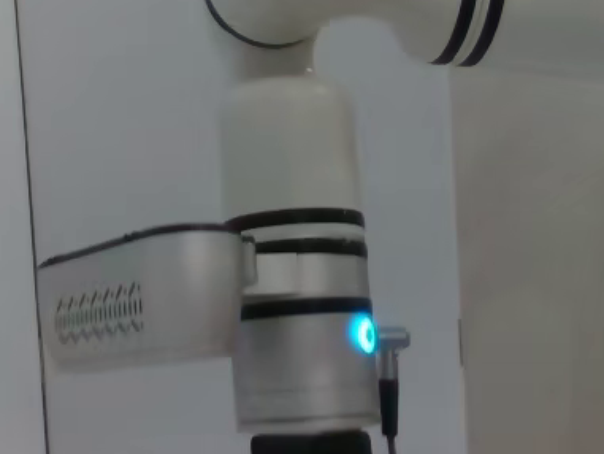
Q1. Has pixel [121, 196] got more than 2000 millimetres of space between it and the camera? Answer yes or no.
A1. no

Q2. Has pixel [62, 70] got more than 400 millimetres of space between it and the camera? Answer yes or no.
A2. yes

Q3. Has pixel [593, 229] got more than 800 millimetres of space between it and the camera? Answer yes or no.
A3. yes

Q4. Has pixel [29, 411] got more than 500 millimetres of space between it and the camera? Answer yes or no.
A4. yes

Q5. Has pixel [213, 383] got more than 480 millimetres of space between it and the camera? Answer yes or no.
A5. yes

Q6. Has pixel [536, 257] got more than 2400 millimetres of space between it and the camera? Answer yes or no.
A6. no

